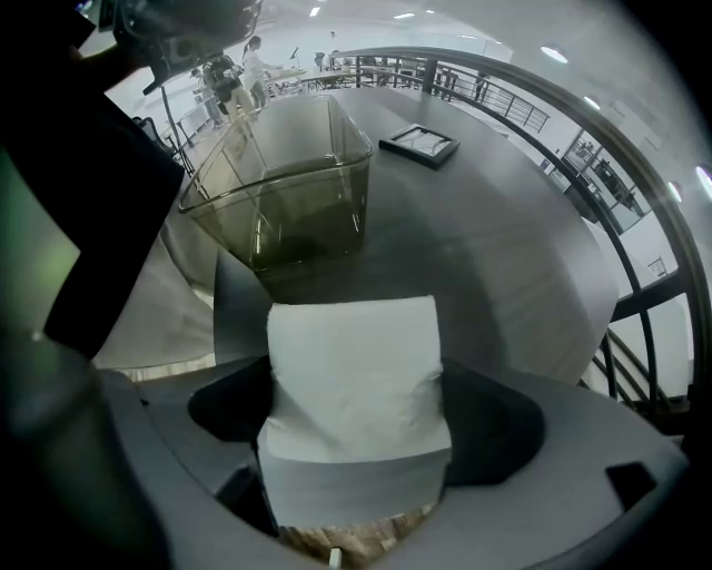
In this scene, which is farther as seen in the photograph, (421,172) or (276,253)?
(421,172)

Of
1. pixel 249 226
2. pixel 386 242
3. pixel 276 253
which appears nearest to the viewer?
pixel 249 226

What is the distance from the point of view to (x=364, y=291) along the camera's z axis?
0.16 m

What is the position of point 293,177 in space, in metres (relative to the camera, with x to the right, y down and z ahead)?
(-0.038, -0.061, 0.087)

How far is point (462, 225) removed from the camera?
0.19 meters

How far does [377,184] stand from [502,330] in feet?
0.78

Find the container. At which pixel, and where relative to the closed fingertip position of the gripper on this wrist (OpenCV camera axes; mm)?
(283, 184), offset (-38, -111, -18)

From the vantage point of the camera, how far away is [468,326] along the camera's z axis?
141mm

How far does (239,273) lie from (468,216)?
0.29 m

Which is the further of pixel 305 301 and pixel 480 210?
pixel 480 210

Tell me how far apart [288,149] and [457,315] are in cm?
33.7

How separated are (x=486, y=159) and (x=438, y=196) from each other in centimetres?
24.0

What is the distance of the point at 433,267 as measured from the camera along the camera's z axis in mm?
165

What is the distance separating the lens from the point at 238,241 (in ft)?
0.38

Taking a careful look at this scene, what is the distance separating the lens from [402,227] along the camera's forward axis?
0.609 ft

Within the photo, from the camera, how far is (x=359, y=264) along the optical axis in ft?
0.55

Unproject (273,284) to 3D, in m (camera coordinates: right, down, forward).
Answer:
(-0.086, 0.004, 0.159)

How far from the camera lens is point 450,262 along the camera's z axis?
0.17 meters

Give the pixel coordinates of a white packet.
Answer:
(357, 379)

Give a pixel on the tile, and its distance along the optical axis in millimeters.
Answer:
(418, 144), 257 millimeters
